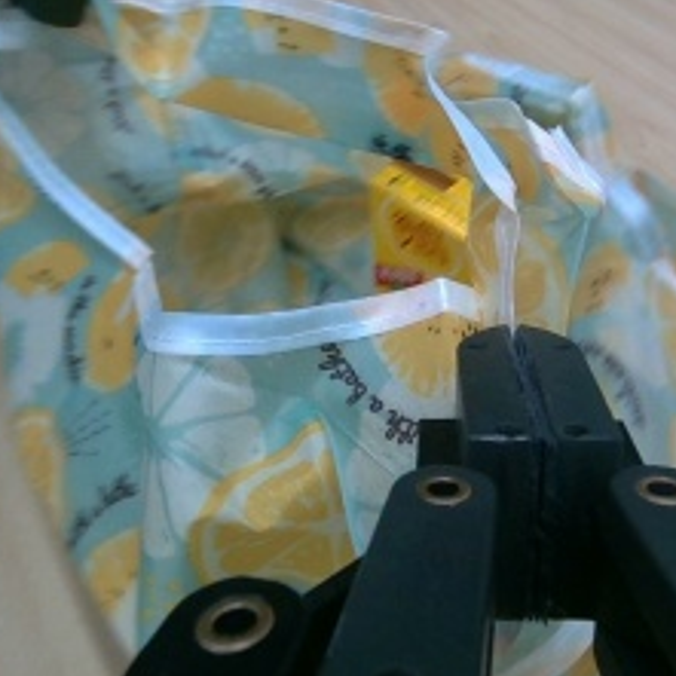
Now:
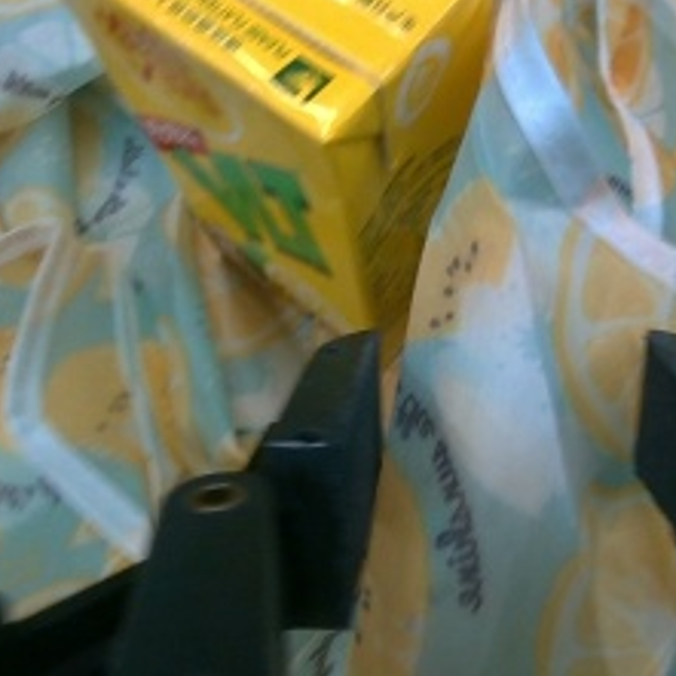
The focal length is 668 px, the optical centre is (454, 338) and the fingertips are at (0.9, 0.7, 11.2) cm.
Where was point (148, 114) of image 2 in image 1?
[385, 264]
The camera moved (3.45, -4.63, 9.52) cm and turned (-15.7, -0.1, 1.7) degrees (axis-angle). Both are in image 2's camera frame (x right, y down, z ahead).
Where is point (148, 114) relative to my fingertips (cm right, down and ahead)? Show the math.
In image 1: (385, 264)
Lens distortion: small
With the camera's turn undone = (385, 264) rotated by (15.7, 0.1, -1.7) degrees = (376, 70)
Shift in x = 376 - 148 = 228 px
Pixels from centre = 376 - 454 = -78 px
Depth = (focal length * move right - pixels from centre * move ahead) / shift = (668 * 3.45 - (-78) * 9.52) / 228 = (2304.6 - (-742.56)) / 228 = 3047.16 / 228 = 13.4 cm
Right of the camera = (x - centre x) * depth / focal length = (148 - 454) * 13.4 / 668 = -6.1 cm
Down from the camera = (y - centre y) * depth / focal length = (114 - 338) * 13.4 / 668 = -4.5 cm
Offset = (right, down, depth) - fingertips = (-6.1, -4.5, 13.4) - (0.9, 0.7, 11.2) = (-7.0, -5.2, 2.2) cm
Is that point where the fingertips would close? no
